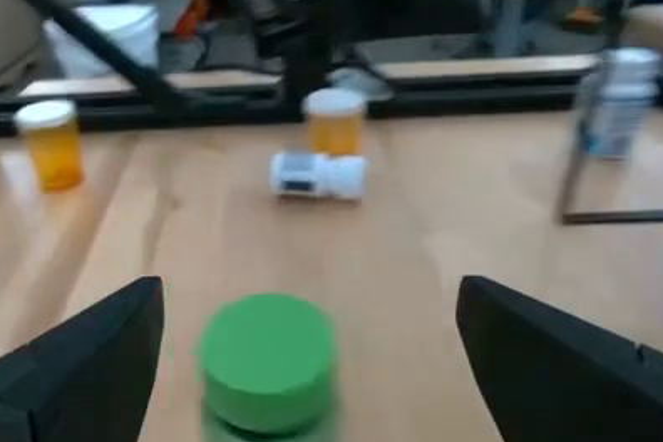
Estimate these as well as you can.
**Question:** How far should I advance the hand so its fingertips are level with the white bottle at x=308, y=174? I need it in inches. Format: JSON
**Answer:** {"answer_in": 11.6}

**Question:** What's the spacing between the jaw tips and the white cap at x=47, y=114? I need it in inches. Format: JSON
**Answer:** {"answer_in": 15.1}

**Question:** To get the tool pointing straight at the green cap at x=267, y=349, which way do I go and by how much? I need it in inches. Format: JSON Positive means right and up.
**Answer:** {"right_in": -0.3, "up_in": -1.8}

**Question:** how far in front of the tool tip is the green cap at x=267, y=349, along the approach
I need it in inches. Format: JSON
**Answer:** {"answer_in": 1.8}

